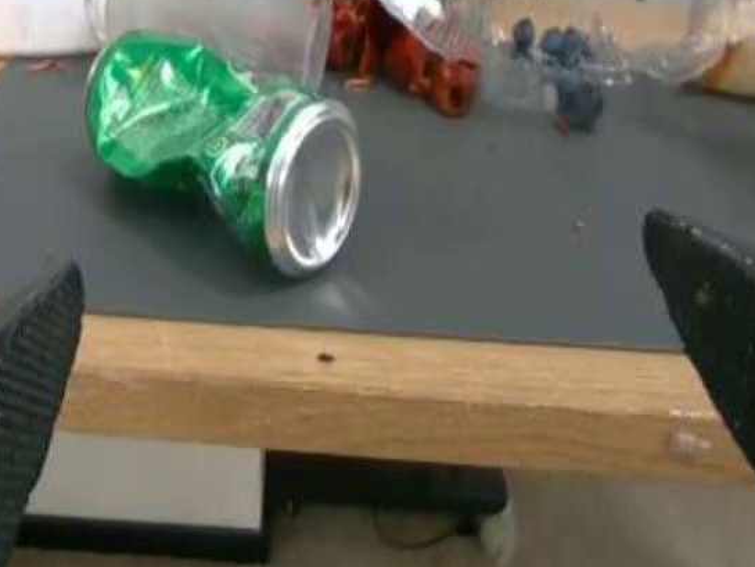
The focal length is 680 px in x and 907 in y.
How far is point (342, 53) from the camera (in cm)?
50.1
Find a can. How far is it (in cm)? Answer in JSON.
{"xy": [180, 121], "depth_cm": 31.5}
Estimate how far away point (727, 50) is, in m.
0.501
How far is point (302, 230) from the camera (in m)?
0.264
